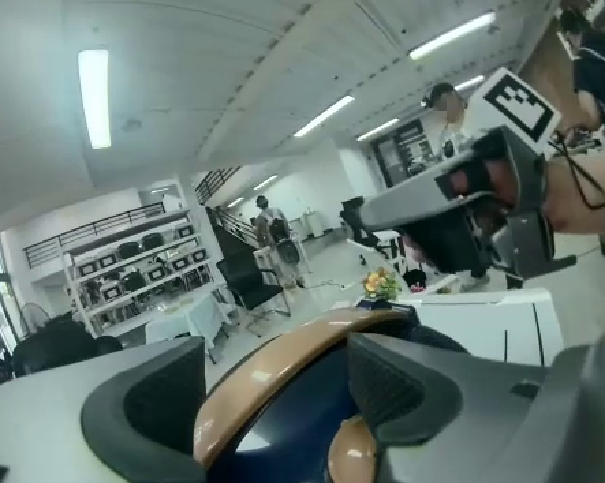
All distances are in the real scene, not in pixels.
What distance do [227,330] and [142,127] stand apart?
9.446ft

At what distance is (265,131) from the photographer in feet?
11.699

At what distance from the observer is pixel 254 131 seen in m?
3.401

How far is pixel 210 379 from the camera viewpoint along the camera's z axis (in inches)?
64.84

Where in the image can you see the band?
[256, 389]

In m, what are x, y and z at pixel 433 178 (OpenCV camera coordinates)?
(0.099, -0.047, 0.140)

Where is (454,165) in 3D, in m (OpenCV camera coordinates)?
(0.115, -0.056, 0.134)

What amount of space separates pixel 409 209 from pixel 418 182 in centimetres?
2.2

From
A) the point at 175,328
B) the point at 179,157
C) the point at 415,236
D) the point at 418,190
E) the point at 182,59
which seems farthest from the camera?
the point at 179,157

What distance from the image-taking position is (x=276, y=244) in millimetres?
3353

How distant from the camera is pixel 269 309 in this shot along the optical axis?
2.882 m

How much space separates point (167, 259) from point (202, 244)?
0.624m

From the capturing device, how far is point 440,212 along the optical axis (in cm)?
14.3

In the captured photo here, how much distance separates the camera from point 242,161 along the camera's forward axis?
4.072 m

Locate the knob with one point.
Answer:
(353, 464)

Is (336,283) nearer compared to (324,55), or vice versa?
(324,55)

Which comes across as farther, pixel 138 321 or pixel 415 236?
pixel 138 321

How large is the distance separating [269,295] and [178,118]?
2.480 m

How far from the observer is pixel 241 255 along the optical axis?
8.745 ft
